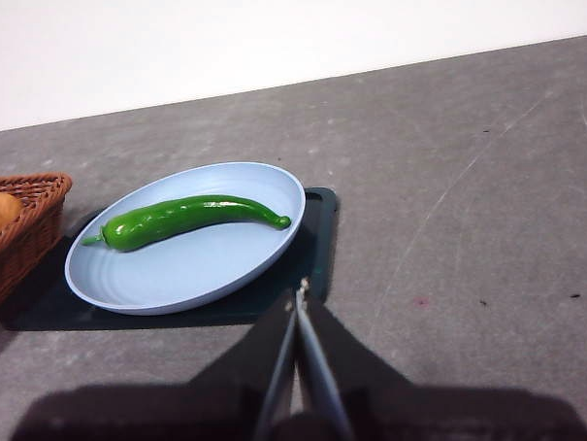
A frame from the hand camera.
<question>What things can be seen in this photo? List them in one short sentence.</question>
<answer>There is a green pepper, a light-blue plate, a dark board or tray, part of a brown basket with a rounded tan item in it, and the gripper's fingers.</answer>
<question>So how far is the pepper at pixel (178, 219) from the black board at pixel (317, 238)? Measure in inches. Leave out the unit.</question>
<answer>5</answer>
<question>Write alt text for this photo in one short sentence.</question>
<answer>A green pepper lies on a light-blue plate beside a brown wicker basket on a grey surface.</answer>
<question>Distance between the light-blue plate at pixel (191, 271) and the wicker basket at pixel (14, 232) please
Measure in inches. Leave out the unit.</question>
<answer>6</answer>
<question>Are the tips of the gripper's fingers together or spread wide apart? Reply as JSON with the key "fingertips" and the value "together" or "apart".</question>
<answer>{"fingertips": "together"}</answer>
